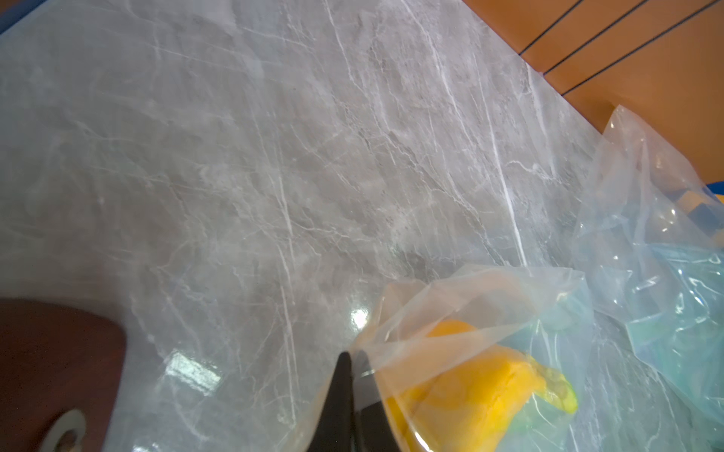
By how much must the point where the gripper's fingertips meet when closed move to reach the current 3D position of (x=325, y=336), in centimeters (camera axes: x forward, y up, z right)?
(7.1, -2.0, -1.9)

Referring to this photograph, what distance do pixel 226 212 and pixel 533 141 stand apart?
0.289m

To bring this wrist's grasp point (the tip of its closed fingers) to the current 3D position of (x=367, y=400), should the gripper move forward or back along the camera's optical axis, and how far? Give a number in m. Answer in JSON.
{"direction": "back", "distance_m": 0.025}

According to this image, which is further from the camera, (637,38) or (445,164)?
(637,38)

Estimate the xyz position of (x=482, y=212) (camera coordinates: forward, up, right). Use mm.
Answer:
(222, 7, 112)

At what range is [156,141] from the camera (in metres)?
0.155

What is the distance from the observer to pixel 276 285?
162 millimetres

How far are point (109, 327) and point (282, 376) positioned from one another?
0.308ft

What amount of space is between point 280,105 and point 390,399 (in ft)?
0.608

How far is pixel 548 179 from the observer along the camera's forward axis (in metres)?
0.255

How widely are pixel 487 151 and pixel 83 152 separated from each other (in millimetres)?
294

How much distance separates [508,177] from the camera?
23.9 centimetres

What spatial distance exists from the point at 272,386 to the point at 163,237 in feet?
0.344

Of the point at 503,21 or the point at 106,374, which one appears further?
the point at 503,21

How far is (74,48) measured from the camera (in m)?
0.151

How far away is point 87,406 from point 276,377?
8.3cm

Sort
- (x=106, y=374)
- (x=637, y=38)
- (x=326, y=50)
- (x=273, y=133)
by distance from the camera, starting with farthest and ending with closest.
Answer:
1. (x=637, y=38)
2. (x=326, y=50)
3. (x=273, y=133)
4. (x=106, y=374)

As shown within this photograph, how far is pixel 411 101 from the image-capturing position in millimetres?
219

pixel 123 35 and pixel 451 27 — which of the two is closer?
pixel 123 35

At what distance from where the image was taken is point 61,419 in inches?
3.78

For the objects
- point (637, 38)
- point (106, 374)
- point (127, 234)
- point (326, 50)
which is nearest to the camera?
point (106, 374)

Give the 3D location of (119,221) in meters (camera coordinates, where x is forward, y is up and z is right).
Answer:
(0.143, 0.000, -0.133)

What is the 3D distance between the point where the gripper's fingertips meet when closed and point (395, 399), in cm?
4.9

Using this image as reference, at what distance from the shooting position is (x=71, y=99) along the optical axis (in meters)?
0.146

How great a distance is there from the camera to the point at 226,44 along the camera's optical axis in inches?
7.04

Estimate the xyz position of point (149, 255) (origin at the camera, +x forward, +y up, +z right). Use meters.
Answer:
(0.145, -0.018, -0.117)

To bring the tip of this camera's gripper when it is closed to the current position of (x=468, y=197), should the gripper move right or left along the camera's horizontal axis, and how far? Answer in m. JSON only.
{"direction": "right", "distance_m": 0.099}
